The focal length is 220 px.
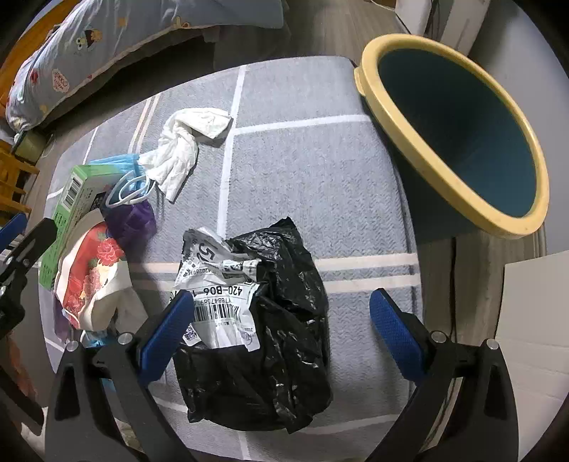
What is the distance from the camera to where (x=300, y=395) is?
96 mm

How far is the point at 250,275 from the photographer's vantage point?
11.3 centimetres

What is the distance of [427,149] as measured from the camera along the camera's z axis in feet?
0.376

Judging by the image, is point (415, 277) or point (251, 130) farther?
point (251, 130)

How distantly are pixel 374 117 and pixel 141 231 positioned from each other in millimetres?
225

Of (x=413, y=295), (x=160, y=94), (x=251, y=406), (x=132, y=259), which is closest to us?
(x=251, y=406)

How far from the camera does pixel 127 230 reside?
0.153 meters

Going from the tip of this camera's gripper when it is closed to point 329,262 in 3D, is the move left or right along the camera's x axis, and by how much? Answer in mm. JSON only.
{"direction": "right", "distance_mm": 30}

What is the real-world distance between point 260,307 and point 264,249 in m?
0.035

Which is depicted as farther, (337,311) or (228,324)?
(337,311)

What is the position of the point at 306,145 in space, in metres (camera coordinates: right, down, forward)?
(0.020, -0.069, 0.162)

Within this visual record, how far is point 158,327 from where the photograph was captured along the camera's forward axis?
0.074 meters

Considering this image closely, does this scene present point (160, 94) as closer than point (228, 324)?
No

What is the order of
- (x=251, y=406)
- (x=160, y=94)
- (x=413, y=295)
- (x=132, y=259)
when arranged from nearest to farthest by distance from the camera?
(x=251, y=406) < (x=413, y=295) < (x=132, y=259) < (x=160, y=94)

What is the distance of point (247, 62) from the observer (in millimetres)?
490

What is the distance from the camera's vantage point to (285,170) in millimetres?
161

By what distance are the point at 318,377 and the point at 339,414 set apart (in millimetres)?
60

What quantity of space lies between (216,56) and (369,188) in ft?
2.043

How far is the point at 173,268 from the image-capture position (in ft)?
0.521

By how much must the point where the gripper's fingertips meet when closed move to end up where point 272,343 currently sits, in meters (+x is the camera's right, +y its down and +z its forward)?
(-0.006, 0.021, -0.026)

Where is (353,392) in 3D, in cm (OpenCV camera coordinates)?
(5.0, 11.2, 11.7)

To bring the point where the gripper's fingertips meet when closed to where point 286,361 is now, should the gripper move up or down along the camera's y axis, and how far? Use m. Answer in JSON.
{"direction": "down", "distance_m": 0.032}

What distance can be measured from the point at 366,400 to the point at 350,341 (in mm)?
53

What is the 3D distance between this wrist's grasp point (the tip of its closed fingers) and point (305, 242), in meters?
0.038

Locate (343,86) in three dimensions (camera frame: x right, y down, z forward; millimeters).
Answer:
(60, -140, 170)

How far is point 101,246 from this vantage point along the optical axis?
0.122m

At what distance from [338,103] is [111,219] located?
22.2cm
